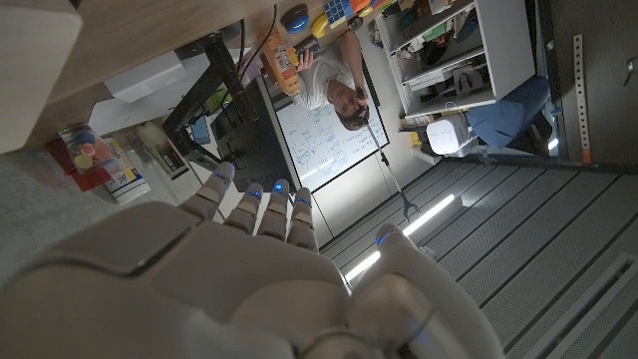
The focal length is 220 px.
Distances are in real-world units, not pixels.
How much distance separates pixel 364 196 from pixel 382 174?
0.318 metres

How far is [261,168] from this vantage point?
855mm

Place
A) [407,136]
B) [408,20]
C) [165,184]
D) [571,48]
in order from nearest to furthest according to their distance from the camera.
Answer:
1. [165,184]
2. [571,48]
3. [408,20]
4. [407,136]

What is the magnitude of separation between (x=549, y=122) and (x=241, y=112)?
2396 mm

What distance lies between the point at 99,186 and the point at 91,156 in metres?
0.230

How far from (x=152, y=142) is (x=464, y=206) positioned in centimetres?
226.2

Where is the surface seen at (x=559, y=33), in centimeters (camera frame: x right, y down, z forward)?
(165.1, -94.3, 149.0)

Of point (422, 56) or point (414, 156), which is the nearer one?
point (422, 56)

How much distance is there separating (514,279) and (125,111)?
1997mm

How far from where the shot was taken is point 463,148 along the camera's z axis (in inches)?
78.86

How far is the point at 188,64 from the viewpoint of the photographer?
1.763 feet

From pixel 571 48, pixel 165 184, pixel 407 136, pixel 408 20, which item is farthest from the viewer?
pixel 407 136

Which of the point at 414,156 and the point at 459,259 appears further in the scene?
the point at 414,156

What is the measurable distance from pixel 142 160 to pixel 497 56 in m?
2.116

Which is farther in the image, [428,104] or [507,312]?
[428,104]

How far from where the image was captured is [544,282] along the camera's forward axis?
1251 millimetres

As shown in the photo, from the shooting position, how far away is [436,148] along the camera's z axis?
2051mm

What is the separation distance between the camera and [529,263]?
1.360m

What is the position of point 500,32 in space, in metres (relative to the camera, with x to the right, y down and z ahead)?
(1.222, -0.924, 1.450)

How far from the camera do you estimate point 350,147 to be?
2100 millimetres

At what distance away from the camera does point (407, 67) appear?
2.228 m

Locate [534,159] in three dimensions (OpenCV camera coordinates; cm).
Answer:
(194.1, -21.0, 194.8)

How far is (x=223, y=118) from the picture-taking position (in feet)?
3.000
